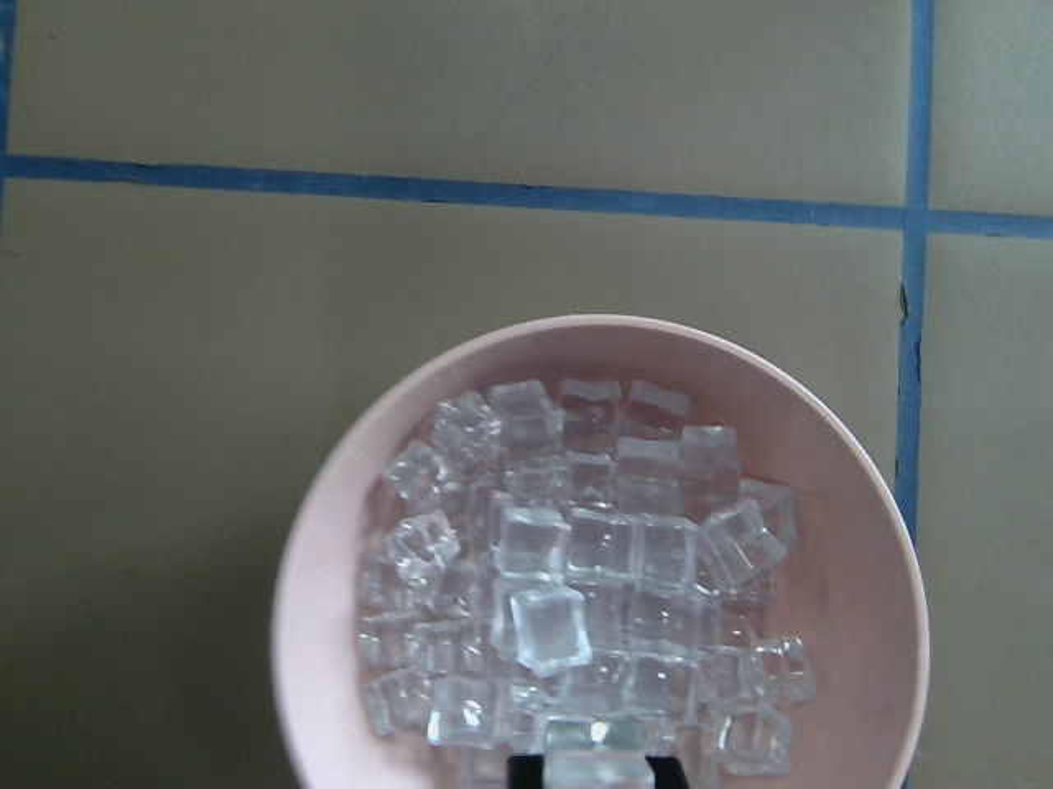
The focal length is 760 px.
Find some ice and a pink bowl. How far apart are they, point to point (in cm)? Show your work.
Ice: pixel (547, 615), depth ≈ 27.4 cm
Pink bowl: pixel (853, 599), depth ≈ 26.5 cm
Difference across the image ≈ 10.7 cm
Depth difference = 27.4 - 26.5 = 0.9 cm
Straight-line distance = √(difference across the image² + depth difference²) = √(10.7² + 0.9²) = 10.7 cm
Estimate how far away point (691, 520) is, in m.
0.282
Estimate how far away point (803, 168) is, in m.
0.339
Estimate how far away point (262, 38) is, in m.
0.335
